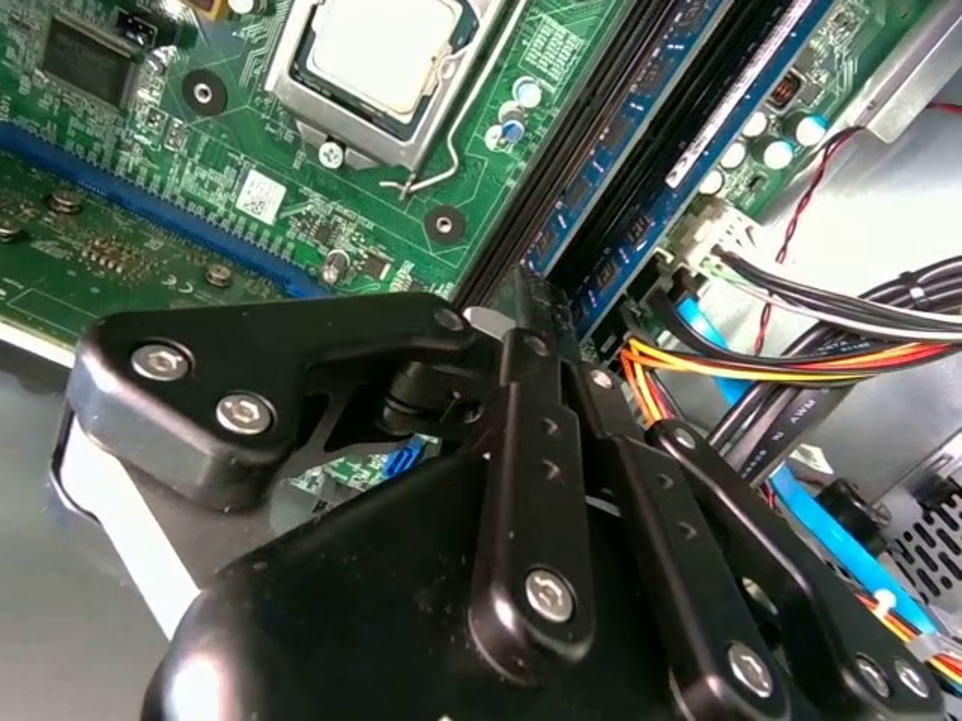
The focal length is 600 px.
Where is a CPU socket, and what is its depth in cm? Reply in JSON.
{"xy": [369, 74], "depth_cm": 15.4}
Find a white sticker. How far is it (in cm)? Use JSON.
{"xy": [262, 194], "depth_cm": 17.5}
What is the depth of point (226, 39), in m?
0.155
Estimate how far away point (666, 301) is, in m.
0.165
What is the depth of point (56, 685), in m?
0.149
